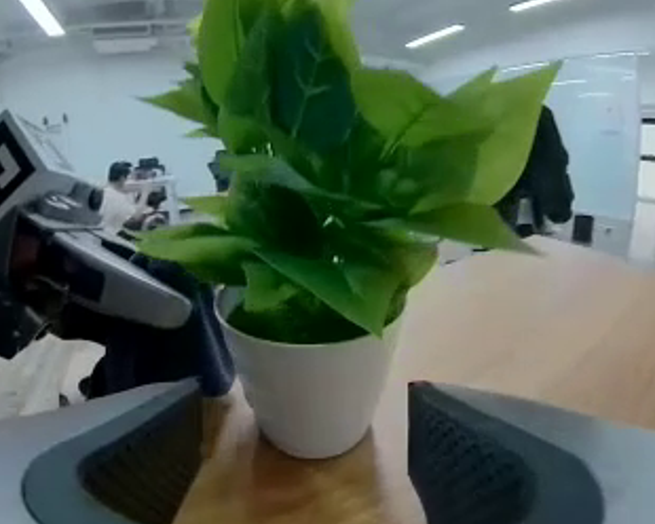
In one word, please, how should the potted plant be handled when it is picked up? Gently
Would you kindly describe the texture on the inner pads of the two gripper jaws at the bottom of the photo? The inner pads have a dark, bumpy, grid-like texture.
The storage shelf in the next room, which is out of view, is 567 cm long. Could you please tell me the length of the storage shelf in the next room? The storage shelf in the next room is 567 cm long.
Does the spot at [349, 391] fall at a range of less than 0.3 m from the camera? Return JSON. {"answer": true}
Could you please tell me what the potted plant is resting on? The potted plant is resting on a wooden table.
depth of the spot at [96, 292]
I need it in m. Return JSON. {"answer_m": 0.159}
Identify whichever of the spot at [121, 307] and the spot at [282, 432] lies farther from the camera. Return JSON. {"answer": "spot at [282, 432]"}
The small white pot at [315, 379]: more than 0.1 m from the lens or not? Return JSON. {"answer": true}
